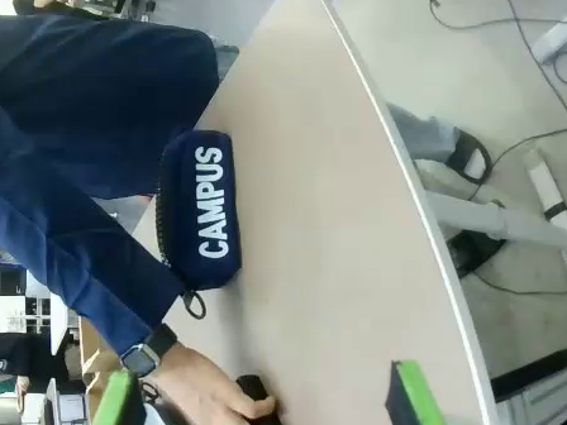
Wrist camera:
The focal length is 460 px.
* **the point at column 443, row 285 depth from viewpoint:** 315mm
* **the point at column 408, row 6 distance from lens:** 1503mm
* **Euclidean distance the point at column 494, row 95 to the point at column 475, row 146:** 169mm
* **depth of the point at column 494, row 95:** 1198mm
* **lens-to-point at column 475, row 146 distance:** 1197mm
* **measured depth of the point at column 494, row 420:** 271mm
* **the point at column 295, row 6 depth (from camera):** 509mm
